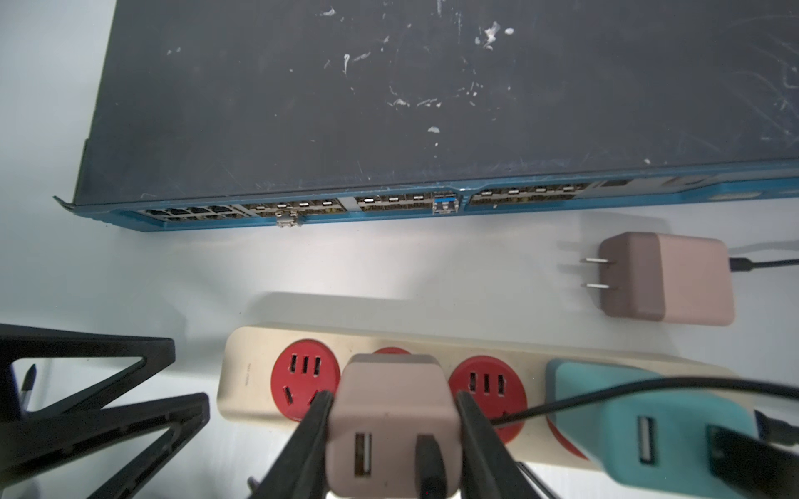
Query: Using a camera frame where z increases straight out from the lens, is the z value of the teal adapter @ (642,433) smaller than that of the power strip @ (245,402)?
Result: yes
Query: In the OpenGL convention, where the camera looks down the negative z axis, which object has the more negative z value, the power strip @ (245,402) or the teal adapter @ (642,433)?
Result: the power strip
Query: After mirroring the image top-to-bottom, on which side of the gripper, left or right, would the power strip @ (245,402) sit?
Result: left
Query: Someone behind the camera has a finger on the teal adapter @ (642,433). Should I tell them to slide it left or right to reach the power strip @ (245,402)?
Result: left
